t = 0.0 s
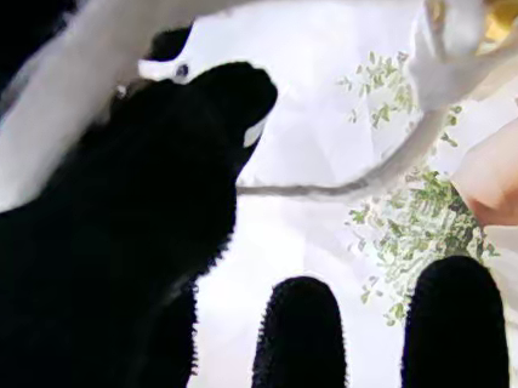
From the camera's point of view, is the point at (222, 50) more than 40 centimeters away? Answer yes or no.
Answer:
yes
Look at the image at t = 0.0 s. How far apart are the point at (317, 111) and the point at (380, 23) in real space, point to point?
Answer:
9.8 centimeters or so.
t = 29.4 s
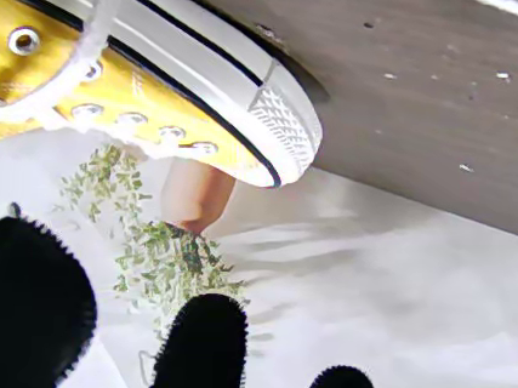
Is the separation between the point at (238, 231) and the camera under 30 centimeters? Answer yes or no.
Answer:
no
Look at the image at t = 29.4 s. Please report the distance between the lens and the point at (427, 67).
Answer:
About 21.9 centimeters from the camera.
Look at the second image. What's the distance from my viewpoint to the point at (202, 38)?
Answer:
23.7 centimeters from the camera.
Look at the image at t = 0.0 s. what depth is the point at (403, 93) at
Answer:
58.5 centimeters from the camera.
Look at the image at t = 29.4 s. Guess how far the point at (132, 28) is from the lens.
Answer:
Estimated at 21.9 centimeters.
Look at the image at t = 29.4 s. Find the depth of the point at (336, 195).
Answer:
The camera is 57.5 centimeters from the point at (336, 195).
